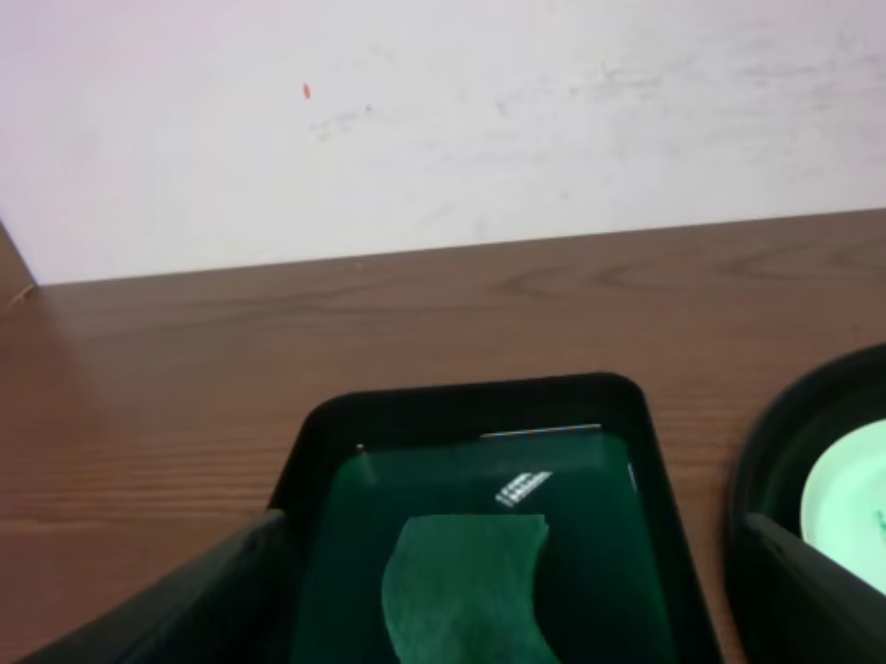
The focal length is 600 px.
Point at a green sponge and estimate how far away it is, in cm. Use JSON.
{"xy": [458, 580], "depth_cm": 24.8}
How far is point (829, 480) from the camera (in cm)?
28.7
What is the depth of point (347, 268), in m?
0.59
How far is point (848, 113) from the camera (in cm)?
54.2
